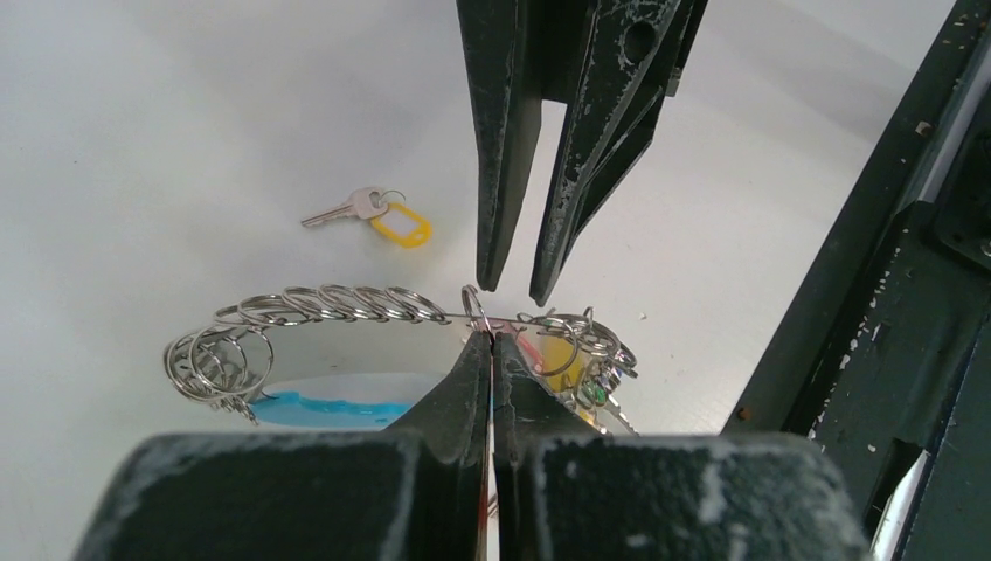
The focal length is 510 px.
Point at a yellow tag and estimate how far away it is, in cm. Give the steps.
Pixel: (403, 227)
Endpoints: (383, 213), (425, 241)
Size in the image = sqrt((425 - 383)^2 + (241 - 213)^2) = 50 px
Actual size ≈ 3.2 cm
Depth = focal length * actual size / size in the image = 510 * 3.2 / 50 = 32.6 cm
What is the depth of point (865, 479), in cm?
27.1
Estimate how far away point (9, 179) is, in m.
0.30
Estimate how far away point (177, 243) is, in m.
0.30
